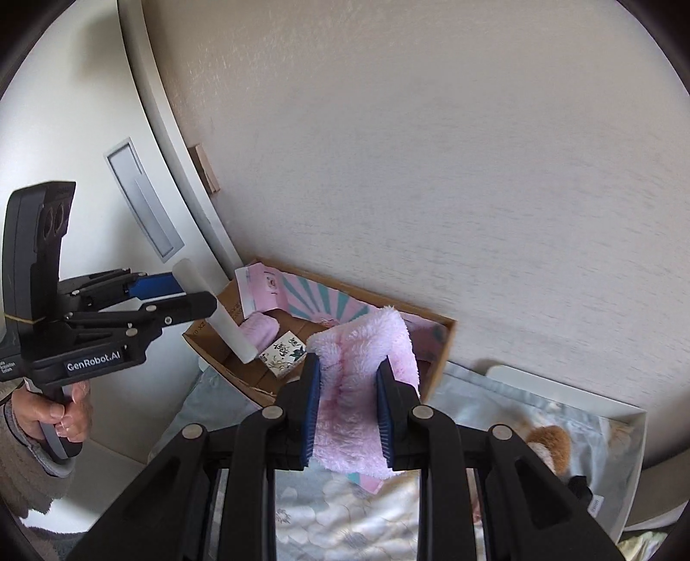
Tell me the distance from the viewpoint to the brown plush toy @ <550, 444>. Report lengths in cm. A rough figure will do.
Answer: Its depth is about 17 centimetres.
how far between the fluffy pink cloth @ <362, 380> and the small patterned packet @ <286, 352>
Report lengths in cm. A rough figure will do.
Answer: 25 centimetres or so.
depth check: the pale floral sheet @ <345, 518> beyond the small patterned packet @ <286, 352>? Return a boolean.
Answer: false
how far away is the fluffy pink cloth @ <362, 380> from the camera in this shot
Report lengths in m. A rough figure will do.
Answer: It's roughly 0.11 metres from the lens.
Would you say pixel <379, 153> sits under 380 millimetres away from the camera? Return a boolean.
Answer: true
